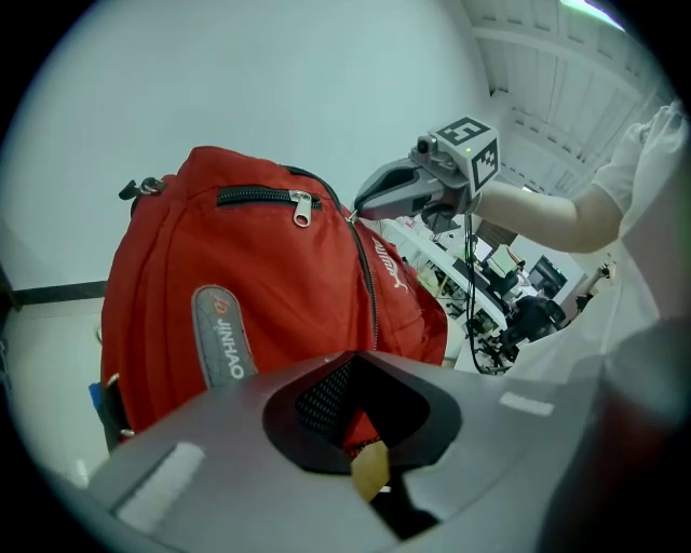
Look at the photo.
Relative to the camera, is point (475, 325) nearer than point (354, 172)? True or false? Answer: false
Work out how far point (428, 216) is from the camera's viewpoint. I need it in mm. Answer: 212 mm
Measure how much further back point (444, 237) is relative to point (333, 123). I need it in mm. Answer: 1018 mm
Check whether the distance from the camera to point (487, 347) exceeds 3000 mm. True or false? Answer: false
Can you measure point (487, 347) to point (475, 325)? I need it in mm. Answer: 376 mm
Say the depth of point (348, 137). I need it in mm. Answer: 717 mm
